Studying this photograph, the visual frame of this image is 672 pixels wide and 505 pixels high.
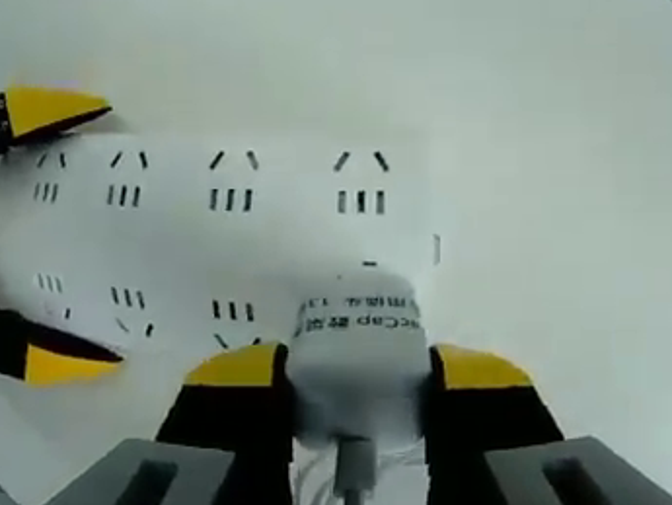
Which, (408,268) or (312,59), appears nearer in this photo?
(408,268)

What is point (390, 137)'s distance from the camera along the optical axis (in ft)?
0.517

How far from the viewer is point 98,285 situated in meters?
0.146

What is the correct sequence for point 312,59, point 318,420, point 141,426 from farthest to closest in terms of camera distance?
point 141,426, point 312,59, point 318,420

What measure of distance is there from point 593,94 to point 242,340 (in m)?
0.177

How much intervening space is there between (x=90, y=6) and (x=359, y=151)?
16.5 cm

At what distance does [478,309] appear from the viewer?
0.543 ft

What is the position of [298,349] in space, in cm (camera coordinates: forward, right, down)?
(10.4, -1.0, 2.5)

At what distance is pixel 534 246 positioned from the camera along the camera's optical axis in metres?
0.160

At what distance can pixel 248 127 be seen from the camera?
0.529 ft

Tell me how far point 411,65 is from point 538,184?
0.239 ft

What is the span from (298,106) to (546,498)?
0.154 m

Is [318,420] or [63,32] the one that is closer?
[318,420]

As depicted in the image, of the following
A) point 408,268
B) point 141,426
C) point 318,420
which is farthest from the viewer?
point 141,426

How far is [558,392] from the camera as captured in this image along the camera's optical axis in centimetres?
17.0

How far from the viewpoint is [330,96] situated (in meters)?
0.157

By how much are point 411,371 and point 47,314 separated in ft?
0.523

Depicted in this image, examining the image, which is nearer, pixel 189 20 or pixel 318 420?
pixel 318 420

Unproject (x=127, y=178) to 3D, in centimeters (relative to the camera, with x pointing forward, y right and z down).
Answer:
(13.8, -7.8, -2.4)

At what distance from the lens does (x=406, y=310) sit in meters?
0.118

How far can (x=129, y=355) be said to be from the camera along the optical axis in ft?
0.599

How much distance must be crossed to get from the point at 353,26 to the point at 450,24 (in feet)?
0.137

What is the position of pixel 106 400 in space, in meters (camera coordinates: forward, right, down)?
(0.189, -0.123, 0.086)
